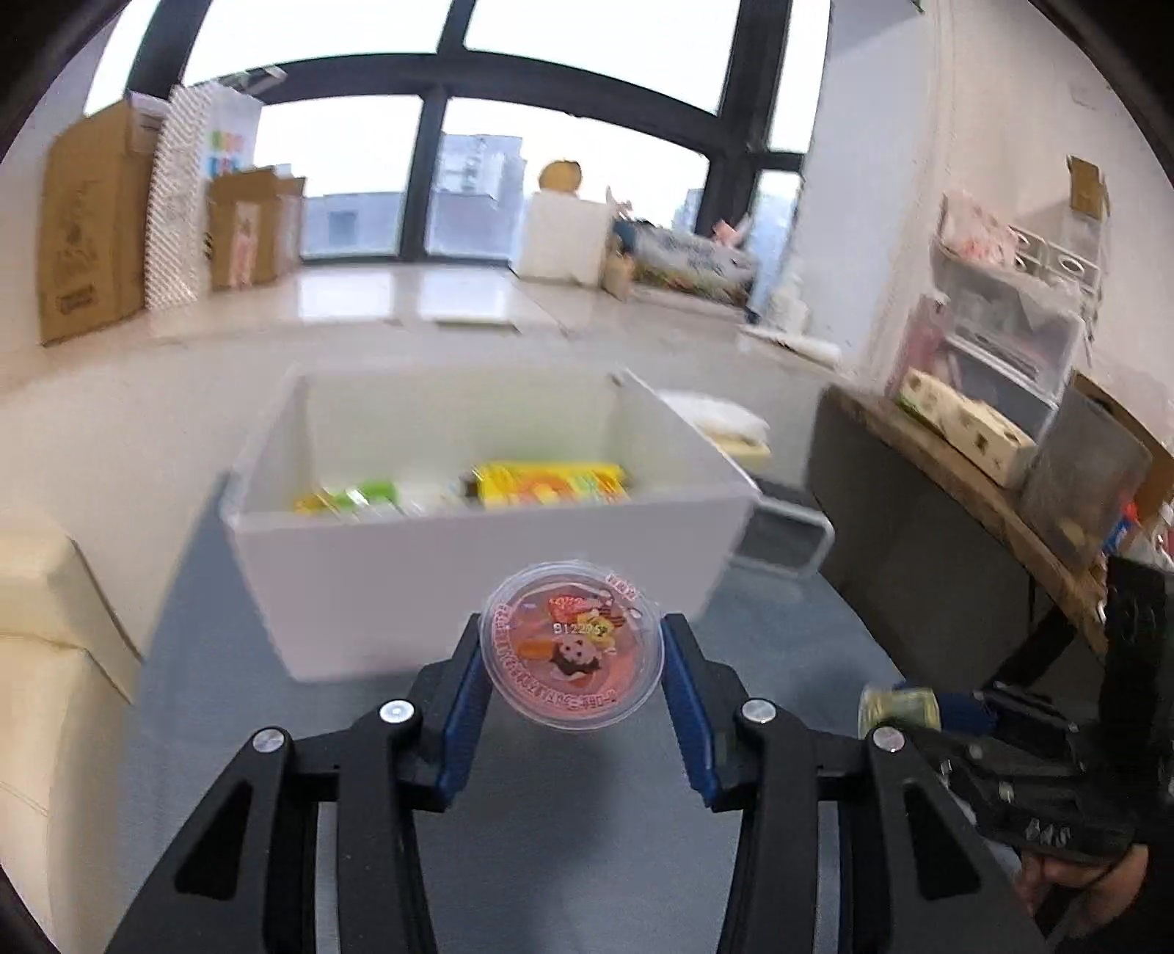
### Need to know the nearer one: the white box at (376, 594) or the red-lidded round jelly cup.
red-lidded round jelly cup

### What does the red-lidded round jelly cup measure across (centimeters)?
4.7

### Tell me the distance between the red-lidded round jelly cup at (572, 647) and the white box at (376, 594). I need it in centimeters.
12.9

